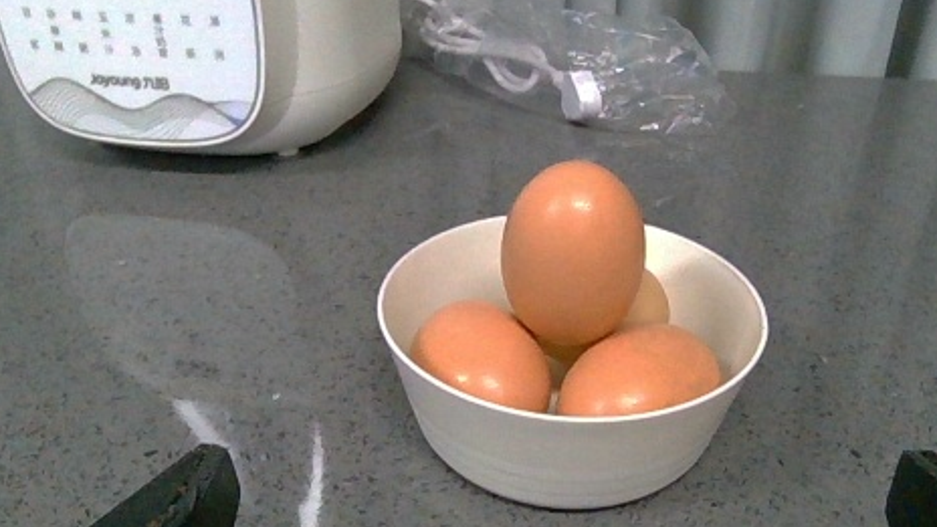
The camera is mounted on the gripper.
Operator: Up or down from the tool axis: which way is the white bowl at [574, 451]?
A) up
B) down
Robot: B
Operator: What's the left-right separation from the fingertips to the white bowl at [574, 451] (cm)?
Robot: Right: 1.6 cm.
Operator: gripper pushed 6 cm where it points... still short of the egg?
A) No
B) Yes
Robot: B
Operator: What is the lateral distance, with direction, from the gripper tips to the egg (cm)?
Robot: Right: 1.7 cm.
